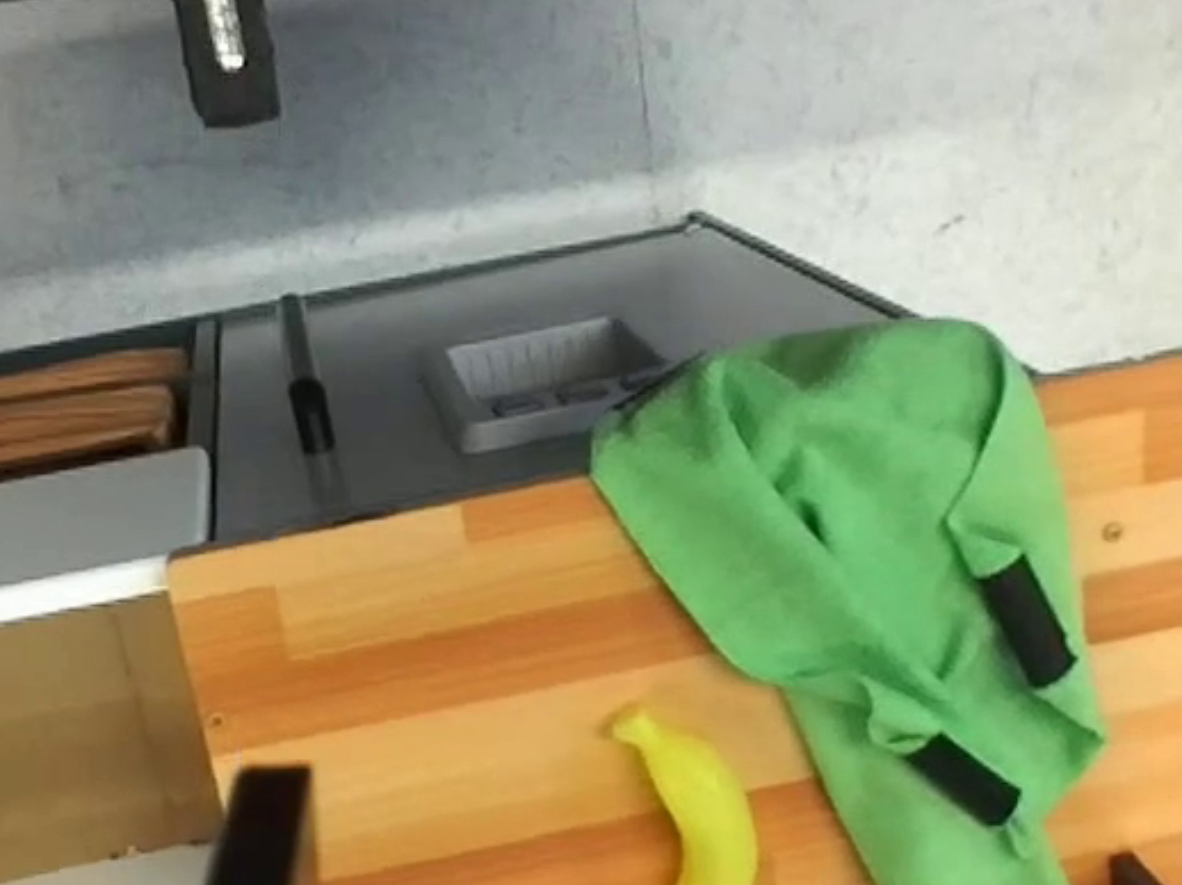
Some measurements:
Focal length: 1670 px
Q: what's the real distance the yellow banana at x=701, y=829 to the wooden counter at x=405, y=653
Options: 7 cm | 13 cm
A: 13 cm
Q: Work out how far the green cloth at x=861, y=516 is from the camera's viewpoint.
Options: 95 cm | 57 cm
A: 57 cm
Q: What's the physical length of the green cloth at x=861, y=516?
Options: 10 cm | 20 cm
A: 20 cm
Q: To pick up the green cloth at x=861, y=516, how wide is it across?
Options: 6 cm | 12 cm
A: 12 cm
